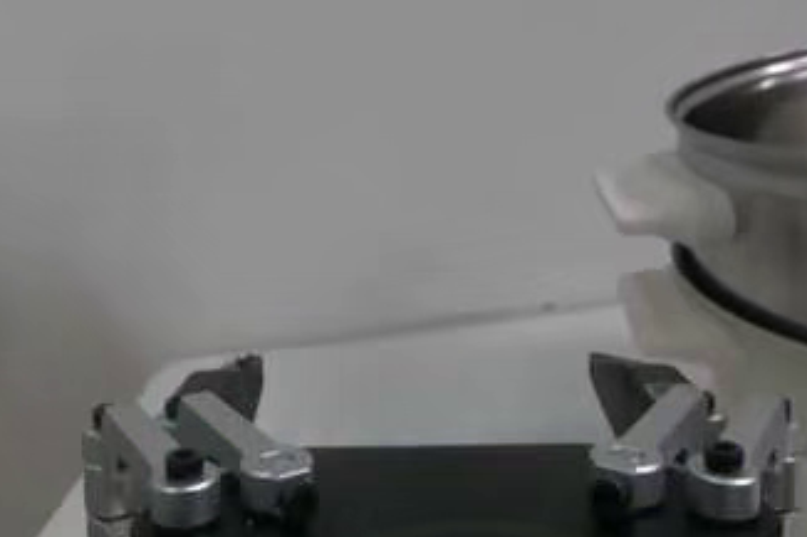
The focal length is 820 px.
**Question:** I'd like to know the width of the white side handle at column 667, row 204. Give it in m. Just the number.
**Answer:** 0.052

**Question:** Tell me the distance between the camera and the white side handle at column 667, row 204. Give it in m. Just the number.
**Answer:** 0.330

